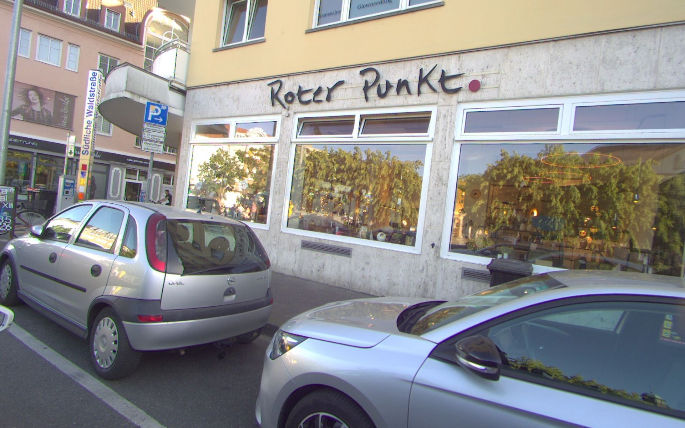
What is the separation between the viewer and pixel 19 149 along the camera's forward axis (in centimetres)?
2059

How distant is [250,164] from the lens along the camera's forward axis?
49.7 feet

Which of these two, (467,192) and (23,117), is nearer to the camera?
(467,192)

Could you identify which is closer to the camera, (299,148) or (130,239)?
(130,239)

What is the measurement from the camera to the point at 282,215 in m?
7.93

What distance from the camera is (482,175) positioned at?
11.0 meters

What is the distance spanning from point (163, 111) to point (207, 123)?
87.9 inches

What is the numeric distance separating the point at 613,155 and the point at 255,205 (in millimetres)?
7152

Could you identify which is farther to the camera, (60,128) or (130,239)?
(60,128)

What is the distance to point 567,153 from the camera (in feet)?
19.2

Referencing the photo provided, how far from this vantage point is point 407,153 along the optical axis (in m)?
12.2

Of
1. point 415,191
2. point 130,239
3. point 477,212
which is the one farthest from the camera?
point 415,191

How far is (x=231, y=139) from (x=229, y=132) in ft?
0.63

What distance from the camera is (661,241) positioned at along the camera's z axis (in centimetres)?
643

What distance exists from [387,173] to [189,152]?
631 cm

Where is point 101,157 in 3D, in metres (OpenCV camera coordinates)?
(-15.90, -4.15, 23.10)

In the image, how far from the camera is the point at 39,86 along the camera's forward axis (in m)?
21.0

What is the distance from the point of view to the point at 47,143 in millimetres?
21366

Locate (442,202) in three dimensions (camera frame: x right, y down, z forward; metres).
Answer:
(1.71, -0.35, 6.11)

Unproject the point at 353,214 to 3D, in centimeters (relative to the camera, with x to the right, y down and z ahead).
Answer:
(60, -54, 2183)

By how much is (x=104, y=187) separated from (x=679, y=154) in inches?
1106

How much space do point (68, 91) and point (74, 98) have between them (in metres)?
0.47

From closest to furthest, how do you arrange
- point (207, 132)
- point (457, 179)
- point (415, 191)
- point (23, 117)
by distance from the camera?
1. point (457, 179)
2. point (207, 132)
3. point (23, 117)
4. point (415, 191)
